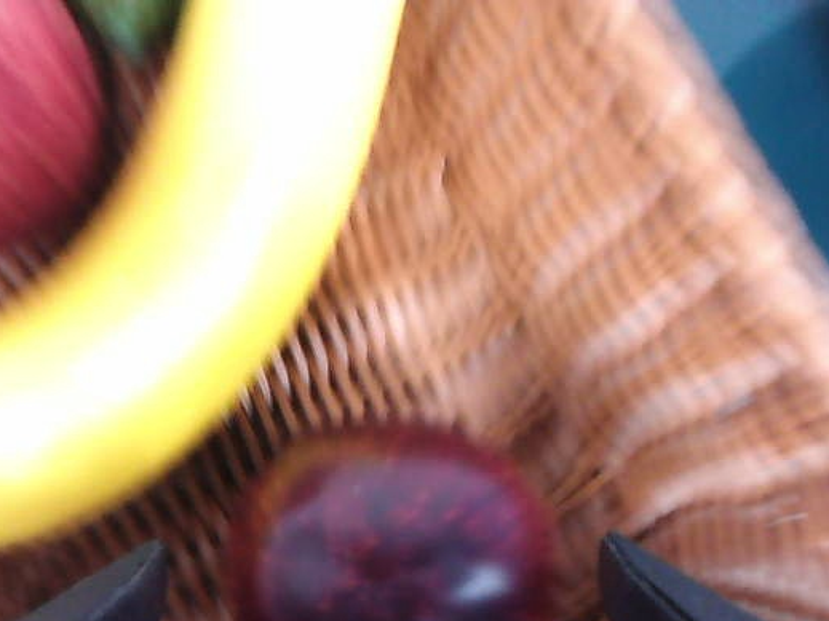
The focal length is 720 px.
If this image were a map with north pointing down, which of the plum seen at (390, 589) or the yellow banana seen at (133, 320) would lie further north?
the plum

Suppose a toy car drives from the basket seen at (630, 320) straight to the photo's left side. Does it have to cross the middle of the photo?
yes

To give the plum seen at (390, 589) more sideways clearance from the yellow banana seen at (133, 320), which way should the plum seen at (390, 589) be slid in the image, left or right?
right

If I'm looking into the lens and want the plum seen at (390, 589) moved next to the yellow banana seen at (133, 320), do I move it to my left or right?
right

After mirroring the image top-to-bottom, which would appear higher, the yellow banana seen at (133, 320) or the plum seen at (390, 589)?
the plum

